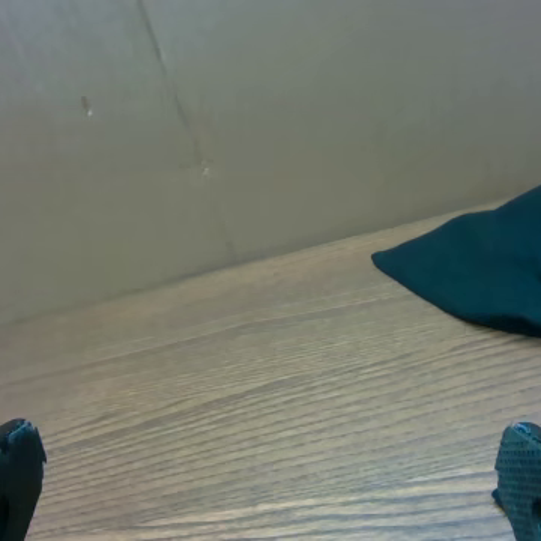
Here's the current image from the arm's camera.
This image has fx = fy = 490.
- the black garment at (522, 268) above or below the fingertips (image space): above
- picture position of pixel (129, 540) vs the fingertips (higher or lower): lower
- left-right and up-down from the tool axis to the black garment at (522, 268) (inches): right 8.9, down 4.3
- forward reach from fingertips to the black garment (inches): 12.9
